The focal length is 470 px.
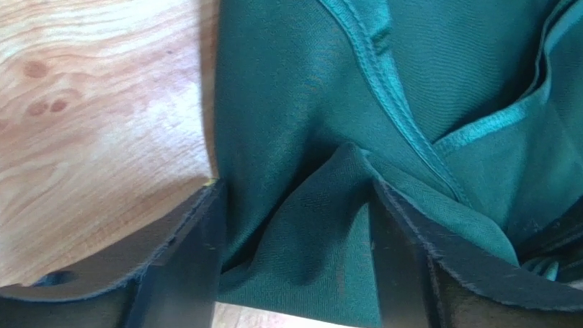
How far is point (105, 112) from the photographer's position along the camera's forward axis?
5.42 inches

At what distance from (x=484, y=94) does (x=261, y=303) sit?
129 millimetres

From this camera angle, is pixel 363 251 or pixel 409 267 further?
pixel 363 251

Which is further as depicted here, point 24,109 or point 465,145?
point 465,145

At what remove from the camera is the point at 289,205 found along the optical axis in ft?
0.497

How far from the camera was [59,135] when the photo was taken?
0.435 ft

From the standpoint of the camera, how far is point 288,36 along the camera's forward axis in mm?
150

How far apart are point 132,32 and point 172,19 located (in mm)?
13

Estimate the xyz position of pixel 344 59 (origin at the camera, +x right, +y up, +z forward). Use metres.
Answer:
(0.018, 0.036, 0.161)

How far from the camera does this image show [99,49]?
13.5cm

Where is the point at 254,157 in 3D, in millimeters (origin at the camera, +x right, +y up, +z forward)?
(-12, 2, 150)

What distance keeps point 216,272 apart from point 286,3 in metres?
0.086

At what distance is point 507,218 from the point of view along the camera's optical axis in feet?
0.684

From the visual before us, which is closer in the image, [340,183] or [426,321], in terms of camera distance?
[426,321]

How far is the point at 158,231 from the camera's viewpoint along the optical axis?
0.337 feet

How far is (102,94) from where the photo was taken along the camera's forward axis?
0.137 meters

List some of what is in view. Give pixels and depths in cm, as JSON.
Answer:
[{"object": "napkin", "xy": [439, 11], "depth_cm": 18.9}]

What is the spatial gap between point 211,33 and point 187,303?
0.281 feet
